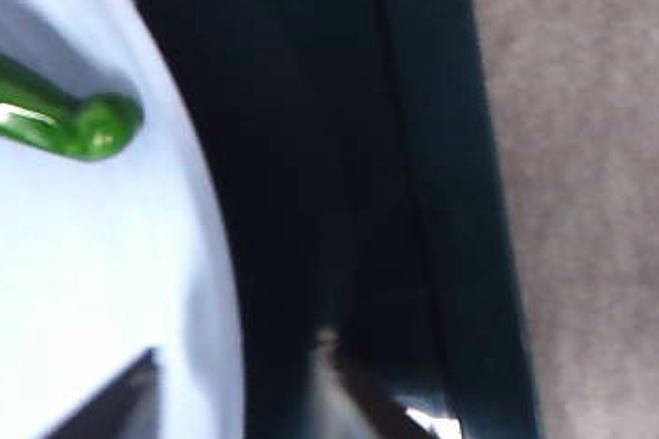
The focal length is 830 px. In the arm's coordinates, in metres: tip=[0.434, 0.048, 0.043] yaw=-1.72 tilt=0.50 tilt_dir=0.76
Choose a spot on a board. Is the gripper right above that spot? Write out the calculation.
Board: at (392, 137)
Going straight down, the gripper lands at: (246, 407)
Error right in the image ≈ 0.016 m
Error up in the image ≈ 0.040 m
Image right, in the arm's axes = (cos(yaw), sin(yaw)) = (cos(-1.72), sin(-1.72)) = (-0.149, -0.989)
Image up, in the arm's axes = (-sin(yaw), cos(yaw)) = (0.989, -0.149)
Move = error right × image right + error up × image up = 0.016 × (-0.149, -0.989) + 0.040 × (0.989, -0.149) = (0.037, -0.022) m
New position = tip + move = (0.434, 0.048) + (0.037, -0.022) = (0.471, 0.026) m
Distance to move = √(0.037² + (-0.022)²) = 0.043 m
Lined up (within 0.02 m)? 0.043 ≥ 0.02, so no
